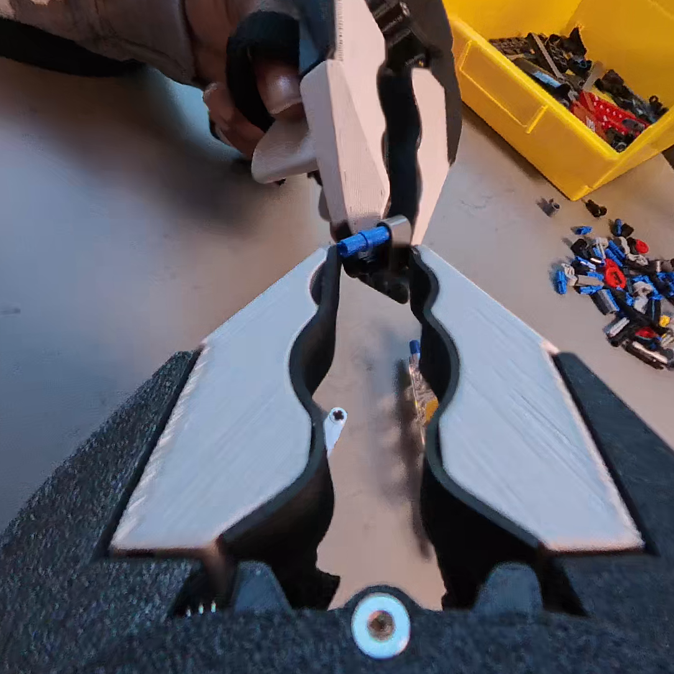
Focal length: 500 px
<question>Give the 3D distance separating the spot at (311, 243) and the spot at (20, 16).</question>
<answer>18.7 cm.</answer>
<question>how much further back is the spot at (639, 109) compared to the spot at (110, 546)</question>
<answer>40.6 cm.</answer>
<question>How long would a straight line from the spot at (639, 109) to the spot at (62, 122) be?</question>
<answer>51.6 cm.</answer>
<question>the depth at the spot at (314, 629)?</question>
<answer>5.4 cm.</answer>
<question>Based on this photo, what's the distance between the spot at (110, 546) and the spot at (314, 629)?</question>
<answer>3.0 cm.</answer>
